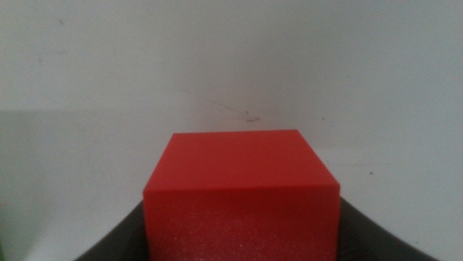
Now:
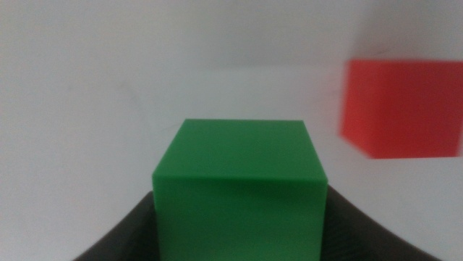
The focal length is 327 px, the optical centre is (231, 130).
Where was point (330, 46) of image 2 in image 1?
[193, 112]
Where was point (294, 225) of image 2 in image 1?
moved
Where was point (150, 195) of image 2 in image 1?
on the gripper
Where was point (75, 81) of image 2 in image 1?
out of view
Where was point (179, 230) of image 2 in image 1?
moved
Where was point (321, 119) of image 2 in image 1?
hidden
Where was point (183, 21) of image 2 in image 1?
out of view
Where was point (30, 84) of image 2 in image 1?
out of view
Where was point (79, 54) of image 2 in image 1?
out of view
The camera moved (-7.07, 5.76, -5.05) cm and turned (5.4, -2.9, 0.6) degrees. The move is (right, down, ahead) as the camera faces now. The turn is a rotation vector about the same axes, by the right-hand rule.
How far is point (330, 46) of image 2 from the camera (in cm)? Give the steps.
Match in image 1: (193, 112)
Lens distortion: small
With the camera's turn undone = (193, 112) rotated by (-5.4, 2.9, -0.6) degrees = (210, 143)
Shift in x = 210 − 330 = -120 px
Pixels from centre = 210 − 231 = -21 px
Depth = (focal length × move right − pixels from centre × move ahead) / shift = (327 × (-7.07) − (-21) × (-5.05)) / (-120) = (-2311.89 − 106.05) / (-120) = -2417.94 / (-120) = 20.1 cm
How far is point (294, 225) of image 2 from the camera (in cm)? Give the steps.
Match in image 1: it moved, so can't triangulate
Estimated depth ≈ 10.1 cm
